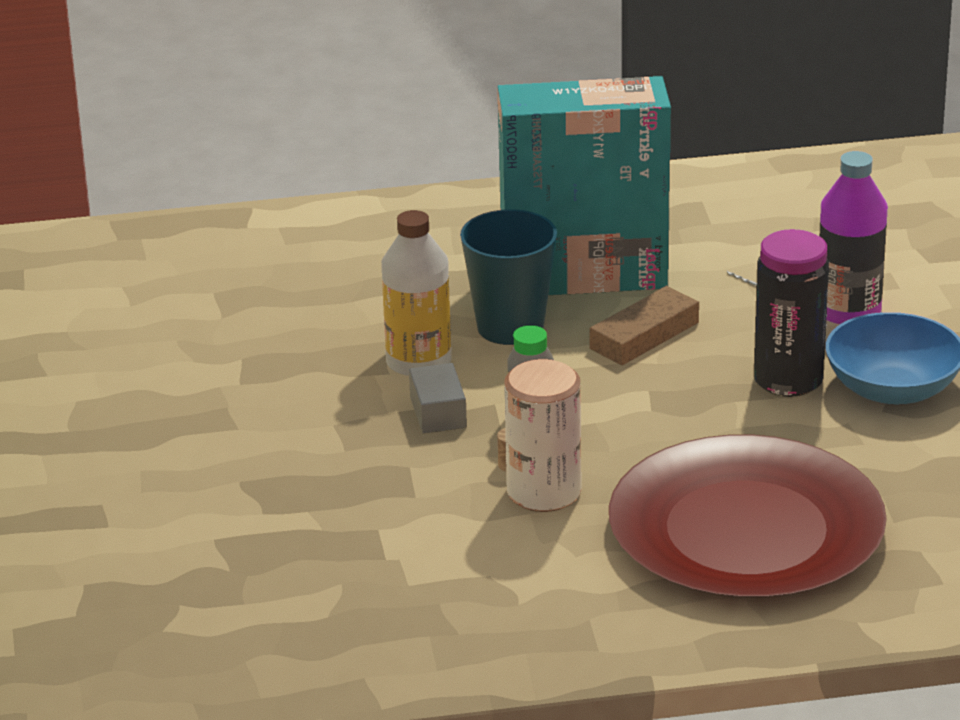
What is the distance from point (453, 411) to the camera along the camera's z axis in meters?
2.653

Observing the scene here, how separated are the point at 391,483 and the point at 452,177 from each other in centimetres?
222.0

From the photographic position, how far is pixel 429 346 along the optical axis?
272.6 centimetres

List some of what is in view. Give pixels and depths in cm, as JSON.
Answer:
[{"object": "bottle", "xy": [854, 240], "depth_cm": 274.8}, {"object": "cup", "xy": [508, 270], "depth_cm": 272.5}]

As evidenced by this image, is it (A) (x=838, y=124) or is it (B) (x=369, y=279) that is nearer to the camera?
(B) (x=369, y=279)

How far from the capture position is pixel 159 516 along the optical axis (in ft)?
8.400

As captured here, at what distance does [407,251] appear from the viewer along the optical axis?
8.806 ft

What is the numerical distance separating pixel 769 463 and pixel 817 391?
0.470 feet

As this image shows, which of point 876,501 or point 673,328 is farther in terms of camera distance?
point 673,328

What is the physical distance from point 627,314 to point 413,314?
21.6 centimetres

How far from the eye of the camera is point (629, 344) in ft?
8.998

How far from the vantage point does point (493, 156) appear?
4.833 m

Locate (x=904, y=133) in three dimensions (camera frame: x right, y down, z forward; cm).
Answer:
(64.1, -34.2, 438.7)

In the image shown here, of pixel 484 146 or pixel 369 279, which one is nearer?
pixel 369 279

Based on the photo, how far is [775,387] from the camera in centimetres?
268.8

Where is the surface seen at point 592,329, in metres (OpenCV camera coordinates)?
(0.107, -0.029, 2.758)

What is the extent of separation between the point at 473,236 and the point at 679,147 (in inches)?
62.97

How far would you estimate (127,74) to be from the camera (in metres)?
5.118
